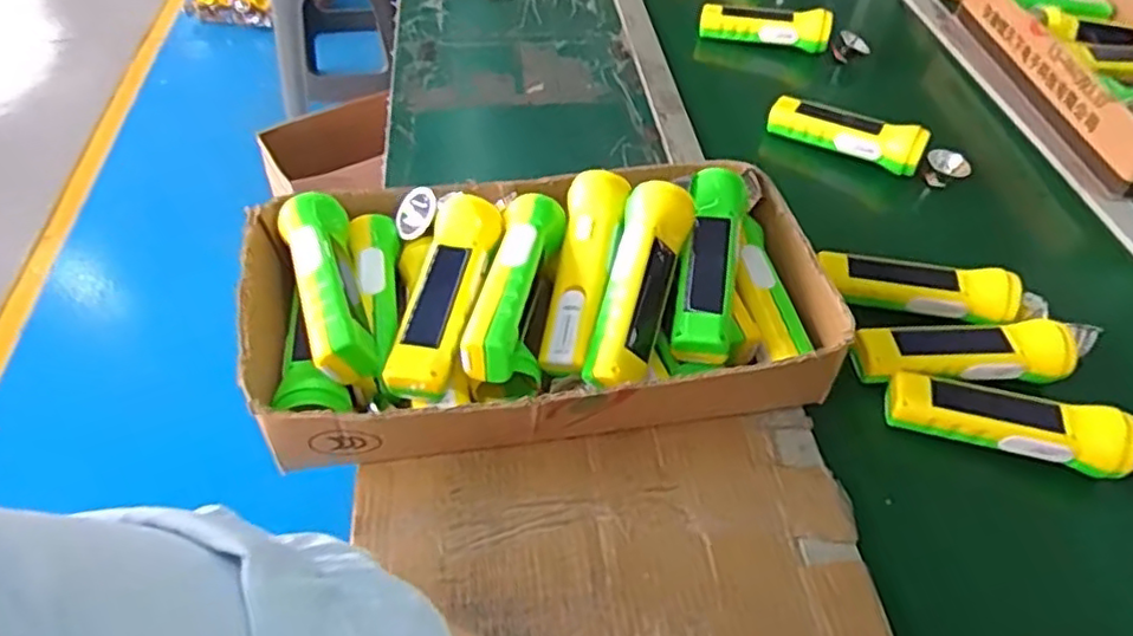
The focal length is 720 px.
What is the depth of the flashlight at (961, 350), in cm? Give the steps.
Opposite edges: (852, 347), (1092, 347)
Real size ≈ 19.6 cm
Size in the image = 1092 − 852 = 240 px
Depth = focal length × real size ÷ size in the image = 720 × 19.6 ÷ 240 = 58.8 cm
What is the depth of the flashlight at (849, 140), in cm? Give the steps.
Opposite edges: (766, 118), (924, 153)
Real size ≈ 17.6 cm
Size in the image = √((924 − 766)² + (153 − 118)²) = 162 px
Depth = focal length × real size ÷ size in the image = 720 × 17.6 ÷ 162 = 78.2 cm
